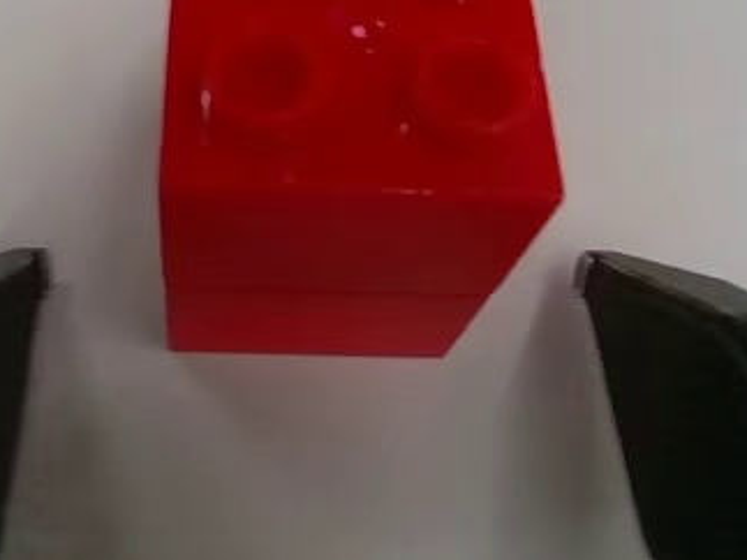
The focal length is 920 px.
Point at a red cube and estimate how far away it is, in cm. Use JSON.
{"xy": [359, 149], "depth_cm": 7.5}
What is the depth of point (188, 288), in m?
0.086
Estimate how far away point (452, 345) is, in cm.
9.9
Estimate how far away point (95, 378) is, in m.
0.100
